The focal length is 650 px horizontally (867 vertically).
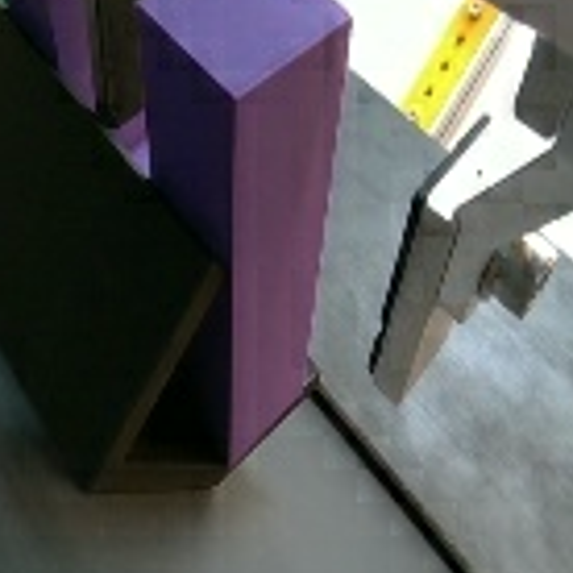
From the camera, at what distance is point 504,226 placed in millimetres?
100

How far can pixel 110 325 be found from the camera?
14.3 centimetres

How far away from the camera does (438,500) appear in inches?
13.52

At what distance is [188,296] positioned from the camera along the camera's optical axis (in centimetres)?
13.6

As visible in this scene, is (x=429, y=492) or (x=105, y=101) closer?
(x=105, y=101)

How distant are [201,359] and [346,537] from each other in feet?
0.356

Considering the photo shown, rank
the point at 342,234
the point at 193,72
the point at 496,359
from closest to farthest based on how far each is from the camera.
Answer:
the point at 193,72 < the point at 496,359 < the point at 342,234

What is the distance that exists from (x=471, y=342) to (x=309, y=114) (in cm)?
29.5

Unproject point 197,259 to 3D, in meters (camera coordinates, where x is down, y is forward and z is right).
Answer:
(-0.004, 0.136, -0.019)

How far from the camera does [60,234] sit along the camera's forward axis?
153 mm

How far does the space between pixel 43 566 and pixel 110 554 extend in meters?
0.020

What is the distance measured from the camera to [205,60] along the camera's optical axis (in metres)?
0.118

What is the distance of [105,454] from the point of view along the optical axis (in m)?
0.140

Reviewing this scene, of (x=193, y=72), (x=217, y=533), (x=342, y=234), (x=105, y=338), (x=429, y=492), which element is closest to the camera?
(x=193, y=72)

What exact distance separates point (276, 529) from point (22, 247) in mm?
101

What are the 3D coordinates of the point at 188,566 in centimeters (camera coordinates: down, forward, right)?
(5.0, 15.1, -2.3)

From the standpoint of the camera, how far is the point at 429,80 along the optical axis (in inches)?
22.33

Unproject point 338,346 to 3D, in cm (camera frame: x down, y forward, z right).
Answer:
(2.7, 38.8, 3.0)

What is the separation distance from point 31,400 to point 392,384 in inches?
3.37

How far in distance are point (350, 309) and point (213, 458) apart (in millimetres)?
229

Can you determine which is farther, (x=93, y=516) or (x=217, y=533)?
(x=217, y=533)

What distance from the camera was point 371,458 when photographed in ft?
1.172

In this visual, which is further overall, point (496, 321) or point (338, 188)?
point (338, 188)
